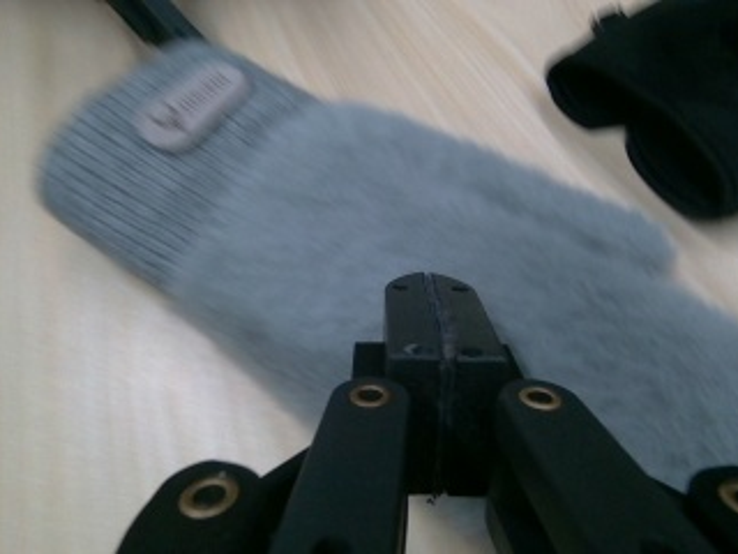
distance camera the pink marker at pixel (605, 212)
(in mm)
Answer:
Not in view.
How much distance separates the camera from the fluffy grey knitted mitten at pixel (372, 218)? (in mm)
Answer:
151 mm.
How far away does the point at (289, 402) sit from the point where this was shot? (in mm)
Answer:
133 mm.
